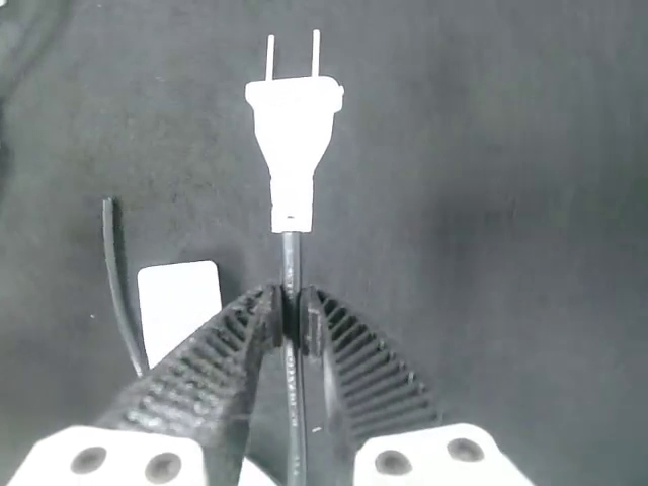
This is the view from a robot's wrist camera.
**Question:** Q: distance between the white socket block near column 178, row 296 and the point at column 627, row 196?
[A] 61.8 cm [B] 114.2 cm [C] 33.5 cm [D] 18.1 cm
**Answer:** [D] 18.1 cm

**Question:** What's the depth to the point at column 136, row 390?
[A] 8.9 cm [B] 16.4 cm
**Answer:** [A] 8.9 cm

**Question:** Depth reading at the white socket block near column 178, row 296?
[A] 40.4 cm [B] 27.9 cm [C] 19.3 cm
**Answer:** [C] 19.3 cm

**Question:** Can you tell how far the point at column 336, row 243 is from the camera?
[A] 19.7 cm [B] 37.9 cm
**Answer:** [A] 19.7 cm

**Question:** Tell me how much more distant the point at column 49, row 307 is than the point at column 433, row 258.
[A] 1.8 cm [B] 3.4 cm
**Answer:** [B] 3.4 cm

**Question:** From the camera, how far is the point at column 627, row 196?
[A] 17.5 cm [B] 1.7 cm [C] 8.1 cm [D] 3.8 cm
**Answer:** [A] 17.5 cm

**Question:** Between the point at column 179, row 96 and the point at column 318, row 111, which is further from where the shot was taken?
[A] the point at column 179, row 96 [B] the point at column 318, row 111
**Answer:** [A] the point at column 179, row 96

